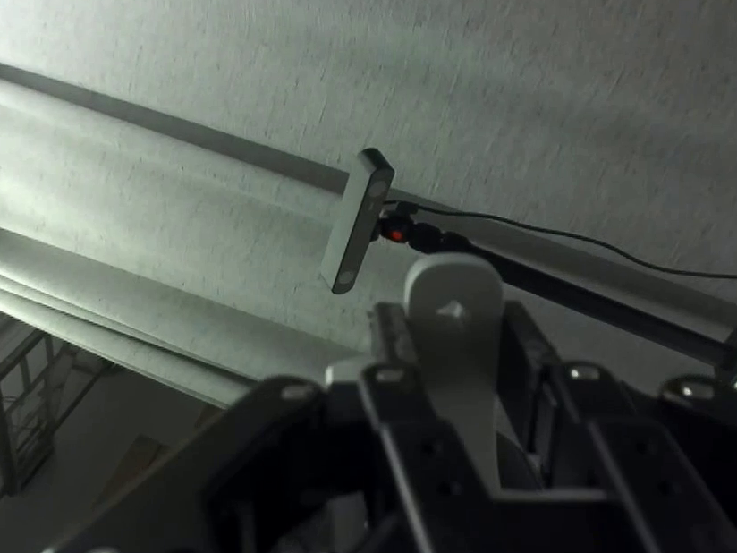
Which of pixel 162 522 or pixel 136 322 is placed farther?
pixel 136 322

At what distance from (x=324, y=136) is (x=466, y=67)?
12.89 inches

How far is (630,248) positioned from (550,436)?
1276mm

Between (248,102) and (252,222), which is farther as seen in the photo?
(252,222)

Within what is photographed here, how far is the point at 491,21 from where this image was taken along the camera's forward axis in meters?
1.164

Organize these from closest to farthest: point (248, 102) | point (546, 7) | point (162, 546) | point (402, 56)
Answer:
point (162, 546)
point (546, 7)
point (402, 56)
point (248, 102)

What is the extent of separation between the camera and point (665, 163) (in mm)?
1206

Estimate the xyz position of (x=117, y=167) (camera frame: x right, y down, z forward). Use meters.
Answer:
(-0.625, -0.271, 1.590)

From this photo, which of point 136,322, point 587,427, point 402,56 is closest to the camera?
point 587,427

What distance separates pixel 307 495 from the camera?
0.122 meters

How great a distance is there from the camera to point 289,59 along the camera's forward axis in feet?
4.276

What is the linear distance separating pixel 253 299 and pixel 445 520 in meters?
1.623

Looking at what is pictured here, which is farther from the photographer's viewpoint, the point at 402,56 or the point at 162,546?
the point at 402,56

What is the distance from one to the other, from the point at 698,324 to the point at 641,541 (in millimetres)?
1401

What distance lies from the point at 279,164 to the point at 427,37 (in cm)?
42.6

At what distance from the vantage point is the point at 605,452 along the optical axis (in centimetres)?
9.9

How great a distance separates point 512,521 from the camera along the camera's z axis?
9.3 centimetres

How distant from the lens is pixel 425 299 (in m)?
0.157

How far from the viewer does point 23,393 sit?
3763mm

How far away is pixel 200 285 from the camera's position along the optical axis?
67.26 inches

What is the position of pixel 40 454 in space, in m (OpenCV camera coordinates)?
(-2.070, 1.122, 4.043)

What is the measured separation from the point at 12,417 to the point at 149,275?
108.59 inches

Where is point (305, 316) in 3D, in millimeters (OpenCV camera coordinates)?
(-160, 100, 1650)
